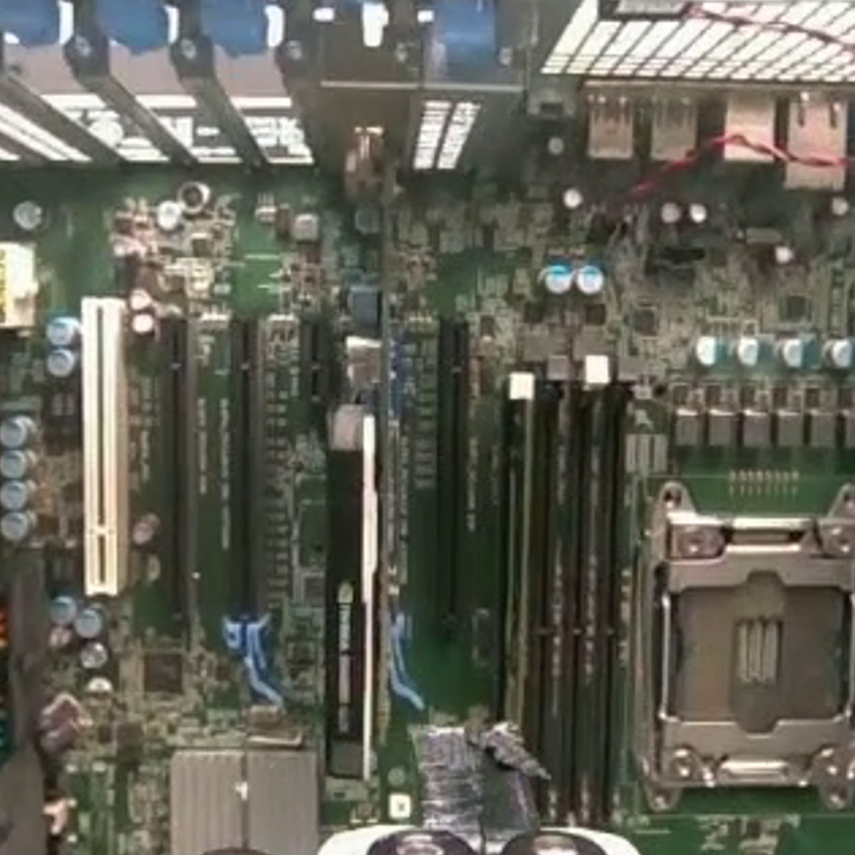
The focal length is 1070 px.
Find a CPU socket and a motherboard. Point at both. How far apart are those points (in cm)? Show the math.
CPU socket: pixel (755, 609), depth ≈ 32.7 cm
Motherboard: pixel (628, 487), depth ≈ 32.4 cm
Gap across the image ≈ 5.5 cm
Depth gap = 32.7 - 32.4 = 0.3 cm
Distance = √(gap across the image² + depth gap²) = √(5.5² + 0.3²) = 5.5 cm
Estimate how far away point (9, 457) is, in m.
0.311
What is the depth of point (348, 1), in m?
0.203
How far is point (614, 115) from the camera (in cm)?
30.1
